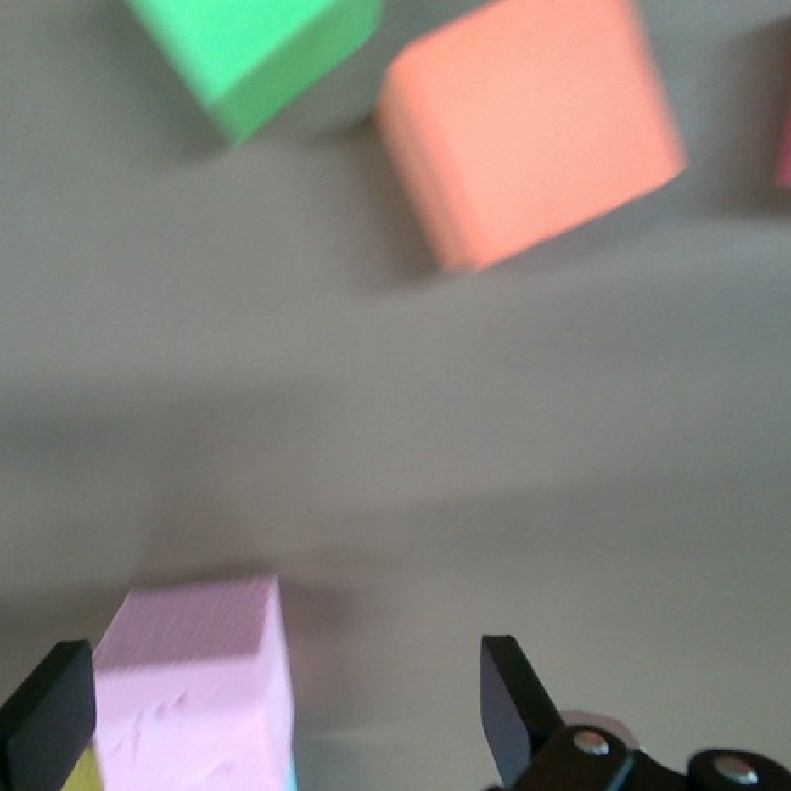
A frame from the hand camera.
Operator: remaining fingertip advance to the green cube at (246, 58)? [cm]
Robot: 2.8
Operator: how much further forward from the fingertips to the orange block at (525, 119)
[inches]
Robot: 1.1
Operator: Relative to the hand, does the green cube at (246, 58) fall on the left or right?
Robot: left
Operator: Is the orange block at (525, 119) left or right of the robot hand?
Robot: right
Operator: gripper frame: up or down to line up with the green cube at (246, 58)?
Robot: up
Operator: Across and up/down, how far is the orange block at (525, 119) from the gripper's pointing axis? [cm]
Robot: 6.4 right; 13.6 up
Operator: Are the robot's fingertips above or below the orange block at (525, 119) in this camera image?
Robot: below
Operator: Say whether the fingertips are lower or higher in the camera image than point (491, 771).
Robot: higher
